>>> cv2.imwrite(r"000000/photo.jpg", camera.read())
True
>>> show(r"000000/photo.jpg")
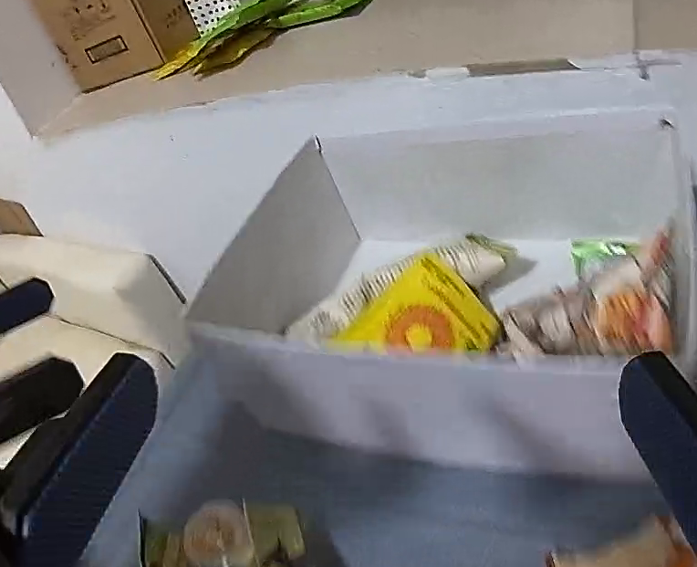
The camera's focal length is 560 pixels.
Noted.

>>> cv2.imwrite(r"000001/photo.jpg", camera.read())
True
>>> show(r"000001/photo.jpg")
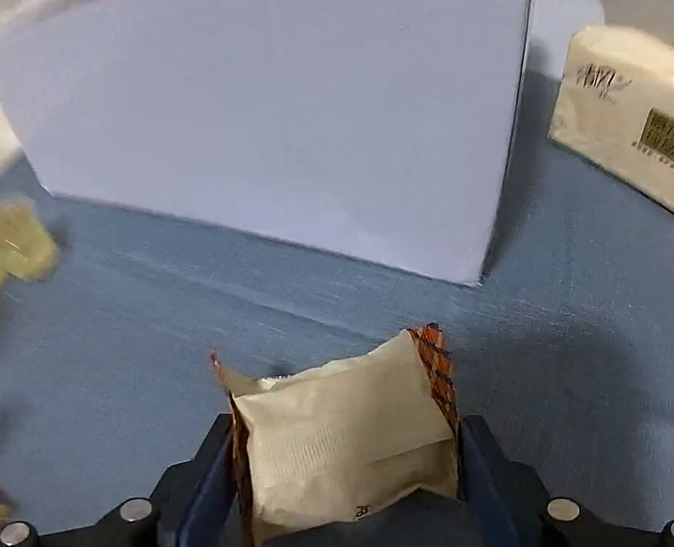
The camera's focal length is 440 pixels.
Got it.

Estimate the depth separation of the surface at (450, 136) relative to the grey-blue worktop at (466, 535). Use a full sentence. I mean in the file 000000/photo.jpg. The camera's distance to the surface at (450, 136) is greater than its distance to the grey-blue worktop at (466, 535) by 9.9 cm.
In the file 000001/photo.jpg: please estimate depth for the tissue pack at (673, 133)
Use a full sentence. The distance between the camera and the tissue pack at (673, 133) comes out to 16.8 cm.
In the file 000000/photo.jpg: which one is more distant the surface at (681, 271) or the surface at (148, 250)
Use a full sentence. Measured from the camera, the farther of the surface at (681, 271) and the surface at (148, 250) is the surface at (148, 250).
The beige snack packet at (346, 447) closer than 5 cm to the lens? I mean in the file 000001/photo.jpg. No
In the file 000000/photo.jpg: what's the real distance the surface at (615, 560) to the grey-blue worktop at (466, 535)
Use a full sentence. The actual distance between the surface at (615, 560) and the grey-blue worktop at (466, 535) is close to 8.9 cm.
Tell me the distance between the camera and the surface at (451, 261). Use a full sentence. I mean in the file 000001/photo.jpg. Along the camera's viewing axis, the surface at (451, 261) is 16.4 cm out.
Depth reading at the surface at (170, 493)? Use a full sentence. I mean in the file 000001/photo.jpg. The estimated depth of the surface at (170, 493) from the camera is 7.7 cm.
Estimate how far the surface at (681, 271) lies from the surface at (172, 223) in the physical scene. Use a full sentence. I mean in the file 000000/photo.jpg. The distance separating the surface at (172, 223) and the surface at (681, 271) is roughly 72.1 cm.
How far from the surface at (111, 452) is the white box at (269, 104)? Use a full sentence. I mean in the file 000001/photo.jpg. A string stretched from the white box at (269, 104) to the surface at (111, 452) would measure 13.6 cm.
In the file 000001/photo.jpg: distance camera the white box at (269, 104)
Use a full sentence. Relative to the camera, the white box at (269, 104) sits at a depth of 14.0 cm.
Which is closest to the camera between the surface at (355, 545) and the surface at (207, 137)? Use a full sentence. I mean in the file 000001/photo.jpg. Between the surface at (355, 545) and the surface at (207, 137), the one more in the foreground is the surface at (355, 545).
